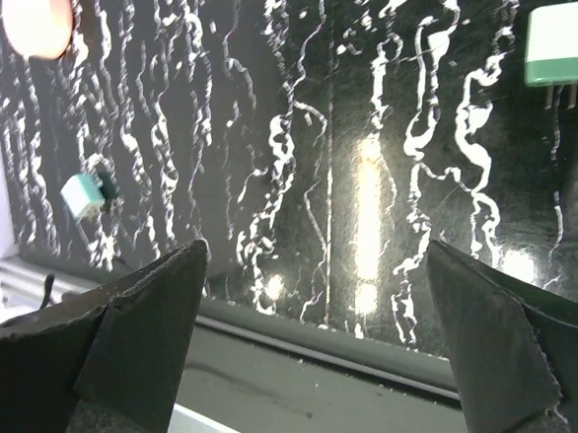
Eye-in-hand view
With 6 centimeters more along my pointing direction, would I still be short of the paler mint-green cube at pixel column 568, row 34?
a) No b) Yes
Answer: b
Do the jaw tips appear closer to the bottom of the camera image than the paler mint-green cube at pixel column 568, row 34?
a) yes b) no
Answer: a
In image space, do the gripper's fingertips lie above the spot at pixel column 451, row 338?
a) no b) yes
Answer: b
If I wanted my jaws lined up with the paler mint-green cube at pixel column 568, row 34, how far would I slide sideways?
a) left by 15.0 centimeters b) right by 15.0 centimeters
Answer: b
